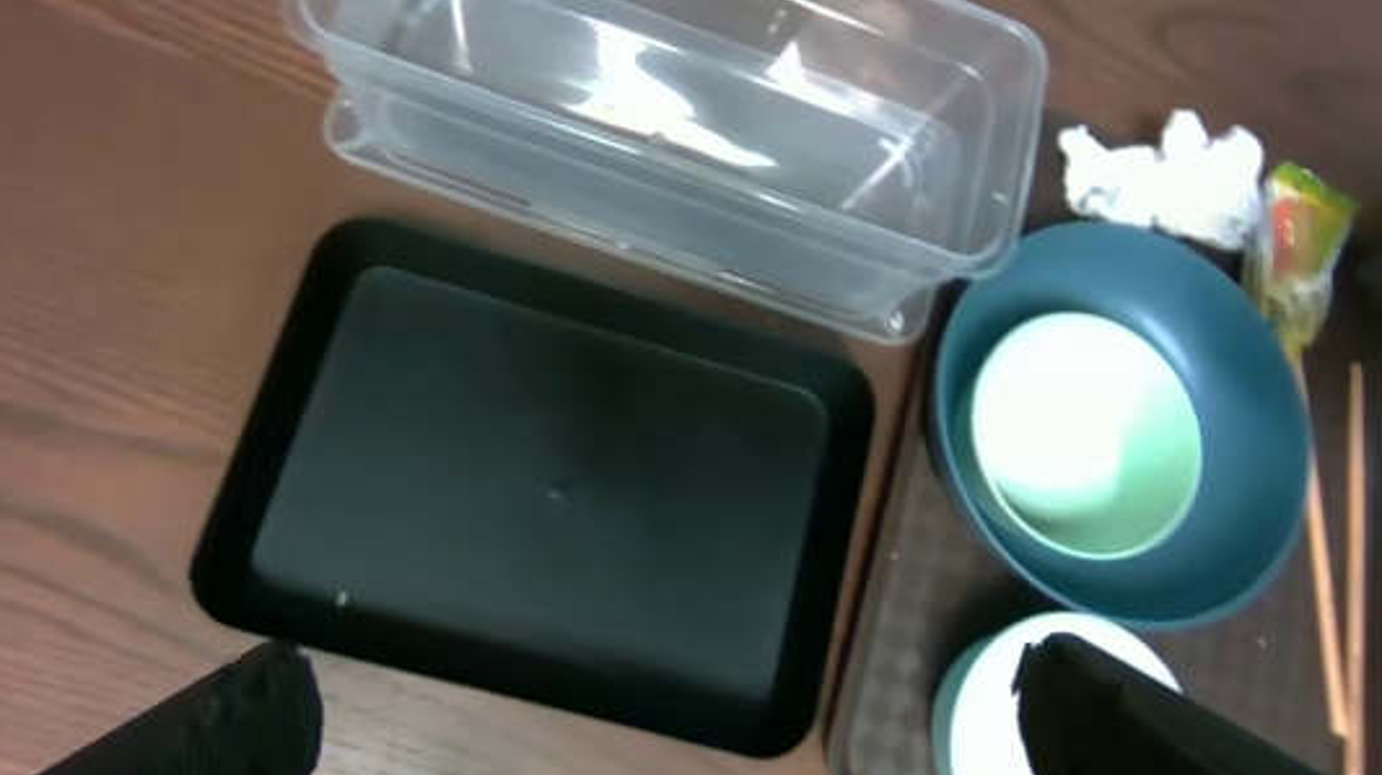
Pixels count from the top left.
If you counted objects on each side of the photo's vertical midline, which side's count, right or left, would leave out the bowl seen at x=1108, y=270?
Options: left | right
left
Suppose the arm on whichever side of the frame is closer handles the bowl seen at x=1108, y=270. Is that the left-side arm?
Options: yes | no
no
